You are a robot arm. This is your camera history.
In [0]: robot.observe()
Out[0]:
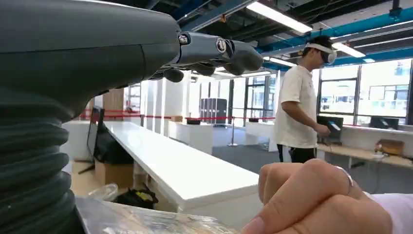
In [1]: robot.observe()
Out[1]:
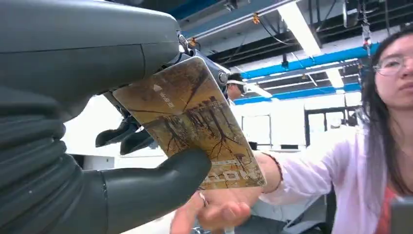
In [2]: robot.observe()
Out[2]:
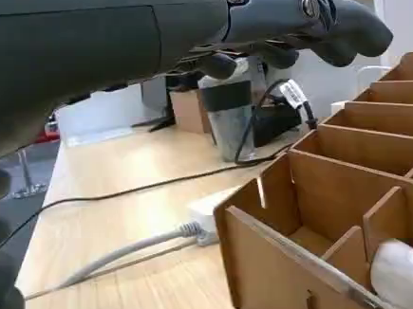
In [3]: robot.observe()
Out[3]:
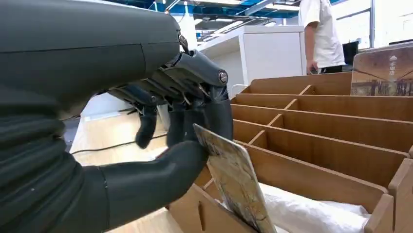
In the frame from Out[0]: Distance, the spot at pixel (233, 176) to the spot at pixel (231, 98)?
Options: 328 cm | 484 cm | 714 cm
484 cm
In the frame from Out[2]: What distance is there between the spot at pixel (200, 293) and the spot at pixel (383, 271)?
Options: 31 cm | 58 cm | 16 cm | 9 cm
16 cm
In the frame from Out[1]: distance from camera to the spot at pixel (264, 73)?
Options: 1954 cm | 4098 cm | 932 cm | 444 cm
444 cm
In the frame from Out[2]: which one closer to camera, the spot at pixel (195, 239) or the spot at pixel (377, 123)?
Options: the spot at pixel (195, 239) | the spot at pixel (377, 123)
the spot at pixel (377, 123)
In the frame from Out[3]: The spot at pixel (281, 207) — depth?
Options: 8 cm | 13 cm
13 cm
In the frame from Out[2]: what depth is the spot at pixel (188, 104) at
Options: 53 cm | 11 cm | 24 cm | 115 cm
115 cm
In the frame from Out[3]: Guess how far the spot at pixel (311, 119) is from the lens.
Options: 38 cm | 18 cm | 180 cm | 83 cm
18 cm
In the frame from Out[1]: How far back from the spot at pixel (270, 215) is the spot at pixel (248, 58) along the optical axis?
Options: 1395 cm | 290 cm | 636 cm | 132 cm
132 cm
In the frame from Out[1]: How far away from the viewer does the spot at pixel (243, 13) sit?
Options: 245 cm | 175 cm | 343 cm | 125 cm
245 cm
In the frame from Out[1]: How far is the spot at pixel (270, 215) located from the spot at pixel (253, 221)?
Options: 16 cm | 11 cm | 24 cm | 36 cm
24 cm
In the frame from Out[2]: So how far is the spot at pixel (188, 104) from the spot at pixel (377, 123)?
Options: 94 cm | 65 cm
94 cm
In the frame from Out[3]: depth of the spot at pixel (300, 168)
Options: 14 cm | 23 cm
14 cm
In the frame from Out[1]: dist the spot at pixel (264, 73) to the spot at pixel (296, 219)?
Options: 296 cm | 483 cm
296 cm
